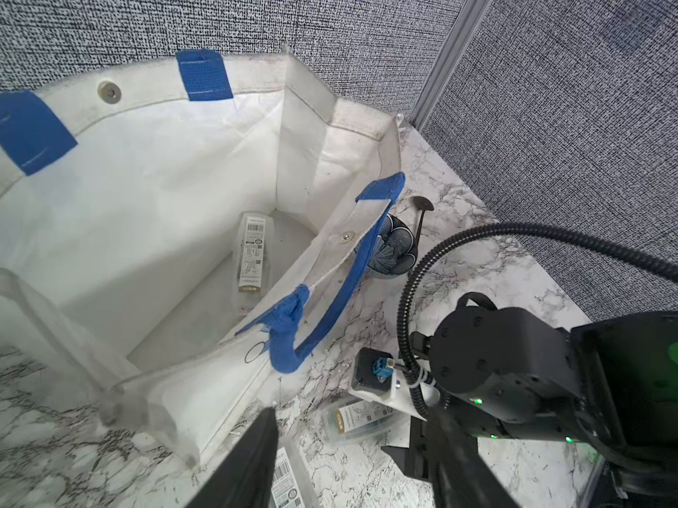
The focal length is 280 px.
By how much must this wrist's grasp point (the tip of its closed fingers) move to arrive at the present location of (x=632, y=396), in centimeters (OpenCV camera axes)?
(16.3, 2.4, 6.0)

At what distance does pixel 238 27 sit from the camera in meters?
0.420

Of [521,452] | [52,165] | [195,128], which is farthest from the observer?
[521,452]

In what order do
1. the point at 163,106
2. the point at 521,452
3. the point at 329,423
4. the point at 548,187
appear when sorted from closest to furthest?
the point at 163,106, the point at 329,423, the point at 521,452, the point at 548,187

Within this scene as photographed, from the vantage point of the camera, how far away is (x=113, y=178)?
243mm

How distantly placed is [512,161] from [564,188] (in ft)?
0.401

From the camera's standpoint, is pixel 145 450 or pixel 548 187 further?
pixel 548 187

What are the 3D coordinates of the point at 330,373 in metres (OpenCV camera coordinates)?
(-0.009, 0.143, 0.361)

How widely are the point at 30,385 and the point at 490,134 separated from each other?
2.841 ft

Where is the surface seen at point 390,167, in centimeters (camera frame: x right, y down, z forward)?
(5.0, -7.6, 26.7)

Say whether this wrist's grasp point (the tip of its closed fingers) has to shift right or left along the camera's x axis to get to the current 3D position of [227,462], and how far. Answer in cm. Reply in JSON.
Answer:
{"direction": "left", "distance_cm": 3.0}

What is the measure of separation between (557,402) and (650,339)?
6.4 centimetres

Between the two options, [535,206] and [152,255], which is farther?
[535,206]

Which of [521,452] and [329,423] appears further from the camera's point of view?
[521,452]

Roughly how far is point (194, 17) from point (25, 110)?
29.5cm

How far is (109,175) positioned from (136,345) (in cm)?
17.0

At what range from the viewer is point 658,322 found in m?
0.159

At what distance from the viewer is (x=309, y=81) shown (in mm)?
276

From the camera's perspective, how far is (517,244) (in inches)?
24.91

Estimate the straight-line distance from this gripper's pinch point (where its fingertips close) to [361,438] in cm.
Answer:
28.3

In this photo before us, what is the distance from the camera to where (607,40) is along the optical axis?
0.487 m

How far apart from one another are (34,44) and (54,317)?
0.375 meters

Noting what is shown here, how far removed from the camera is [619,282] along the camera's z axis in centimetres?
57.5

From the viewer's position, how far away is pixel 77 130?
206mm

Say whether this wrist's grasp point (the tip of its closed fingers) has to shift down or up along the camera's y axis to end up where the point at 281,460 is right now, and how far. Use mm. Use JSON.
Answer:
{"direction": "down", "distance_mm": 151}

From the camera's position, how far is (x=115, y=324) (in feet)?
0.932

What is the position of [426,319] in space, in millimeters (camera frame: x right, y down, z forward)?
(142, 99, 450)
